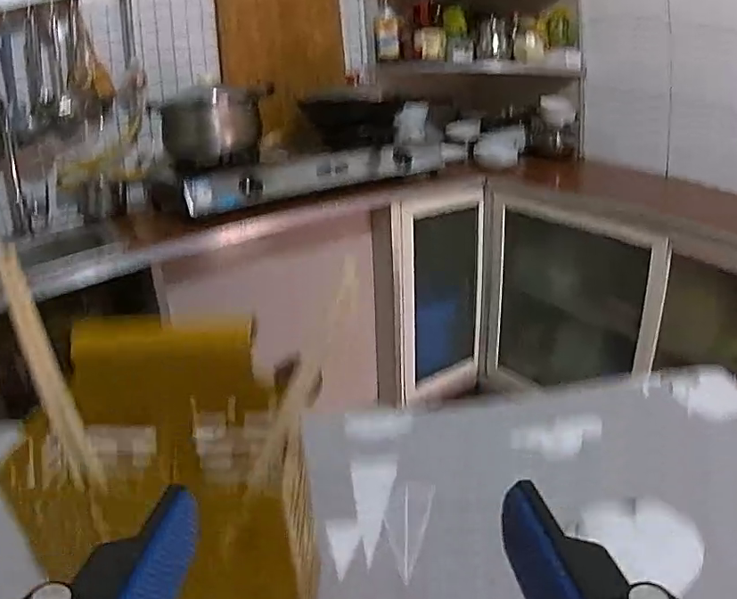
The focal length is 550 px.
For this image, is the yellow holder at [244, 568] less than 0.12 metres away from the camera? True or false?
False
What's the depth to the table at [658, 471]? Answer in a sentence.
I'd say 0.376 metres.
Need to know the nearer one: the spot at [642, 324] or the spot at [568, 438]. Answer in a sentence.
The spot at [568, 438] sits closer.
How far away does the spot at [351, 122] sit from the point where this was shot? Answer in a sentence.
I'd say 1.401 metres.
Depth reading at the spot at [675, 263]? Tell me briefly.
1.094 metres, roughly.
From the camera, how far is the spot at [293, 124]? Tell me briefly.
Approximately 1.652 metres.
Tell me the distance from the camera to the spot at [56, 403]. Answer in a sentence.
It's roughly 0.269 metres from the lens.
